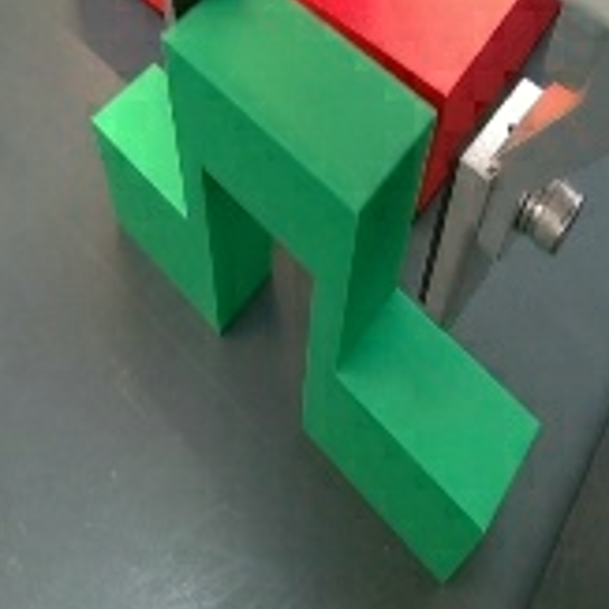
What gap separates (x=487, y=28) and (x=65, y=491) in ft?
0.633

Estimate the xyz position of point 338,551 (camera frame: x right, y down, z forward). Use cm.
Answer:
(1.1, 6.0, 19.0)

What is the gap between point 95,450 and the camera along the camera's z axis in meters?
0.199

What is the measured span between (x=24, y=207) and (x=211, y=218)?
0.109m

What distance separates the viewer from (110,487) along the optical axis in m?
0.194

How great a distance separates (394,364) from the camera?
0.167 meters

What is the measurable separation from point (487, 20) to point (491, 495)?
13.2 centimetres

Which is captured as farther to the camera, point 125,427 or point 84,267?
point 84,267

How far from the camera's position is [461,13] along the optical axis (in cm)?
21.6

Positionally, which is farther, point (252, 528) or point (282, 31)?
point (252, 528)

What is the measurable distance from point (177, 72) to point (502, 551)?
0.150m

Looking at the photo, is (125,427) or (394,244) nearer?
(394,244)

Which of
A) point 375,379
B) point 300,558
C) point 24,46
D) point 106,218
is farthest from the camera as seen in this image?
point 24,46

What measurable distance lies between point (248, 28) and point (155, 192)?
6.7cm

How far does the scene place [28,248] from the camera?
23.1 cm

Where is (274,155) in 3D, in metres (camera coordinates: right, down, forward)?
(-0.007, -0.025, 0.130)

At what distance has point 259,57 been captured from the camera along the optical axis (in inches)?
5.36

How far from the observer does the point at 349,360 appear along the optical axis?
0.550ft

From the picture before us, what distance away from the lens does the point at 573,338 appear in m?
0.227

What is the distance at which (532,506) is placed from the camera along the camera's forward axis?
200 mm

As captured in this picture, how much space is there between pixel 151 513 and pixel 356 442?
7.0 centimetres

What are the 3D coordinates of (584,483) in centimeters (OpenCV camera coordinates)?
(9.0, 4.3, 19.1)

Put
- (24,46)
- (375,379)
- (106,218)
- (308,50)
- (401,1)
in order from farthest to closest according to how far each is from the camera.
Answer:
1. (24,46)
2. (106,218)
3. (401,1)
4. (375,379)
5. (308,50)
